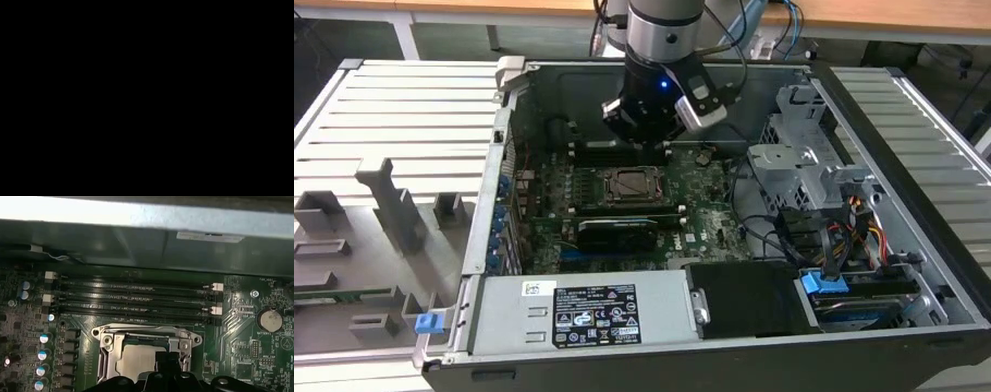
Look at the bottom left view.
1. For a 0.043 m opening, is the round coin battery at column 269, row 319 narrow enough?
Yes
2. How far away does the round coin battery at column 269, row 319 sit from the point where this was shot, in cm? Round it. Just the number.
20
